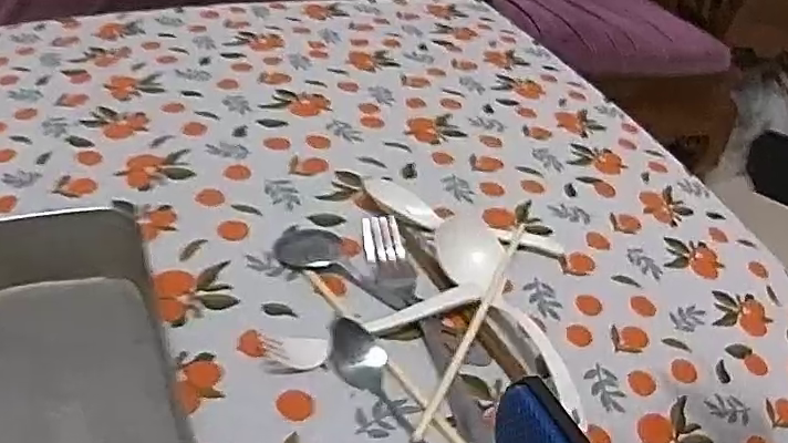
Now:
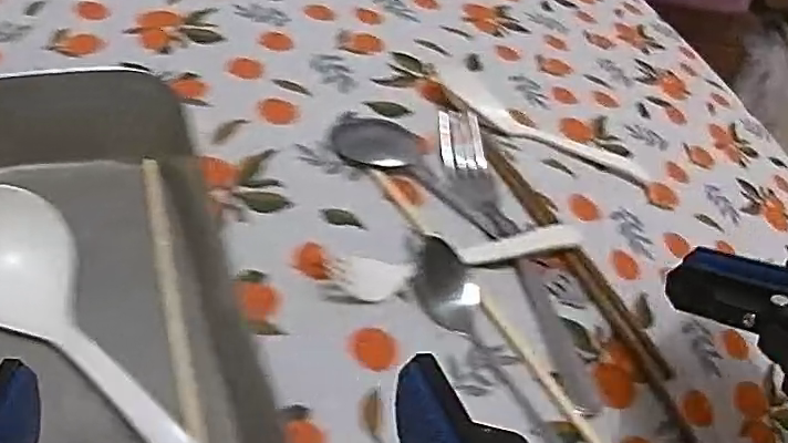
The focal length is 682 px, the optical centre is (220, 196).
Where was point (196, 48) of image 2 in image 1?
[171, 184]
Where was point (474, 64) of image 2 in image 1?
[409, 173]
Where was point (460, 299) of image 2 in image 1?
[366, 363]
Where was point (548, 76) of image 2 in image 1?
[479, 174]
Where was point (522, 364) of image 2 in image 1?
[422, 412]
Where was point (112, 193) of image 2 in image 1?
[97, 301]
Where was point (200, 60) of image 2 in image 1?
[174, 194]
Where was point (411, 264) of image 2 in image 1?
[330, 340]
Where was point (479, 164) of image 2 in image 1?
[399, 257]
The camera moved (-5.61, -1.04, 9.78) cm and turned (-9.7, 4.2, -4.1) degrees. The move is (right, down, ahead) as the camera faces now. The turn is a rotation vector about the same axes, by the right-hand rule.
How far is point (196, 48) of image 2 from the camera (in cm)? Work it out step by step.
Match in image 1: (171, 184)
Lens distortion: small
Without the rotation = (171, 184) rotated by (9.7, -4.2, 4.1) degrees = (124, 61)
Parallax in x = 124 − 196 = -72 px
Pixels from centre = 124 − 220 = -96 px
Depth = (focal length × move right − pixels from centre × move ahead) / parallax = (682 × (-5.61) − (-96) × 9.78) / (-72) = (-3826.02 − (-938.88)) / (-72) = -2887.14 / (-72) = 40.1 cm
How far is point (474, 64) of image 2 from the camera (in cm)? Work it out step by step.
Match in image 1: (409, 173)
Lens distortion: too large to triangulate
Depth by eye ≈ 43.6 cm
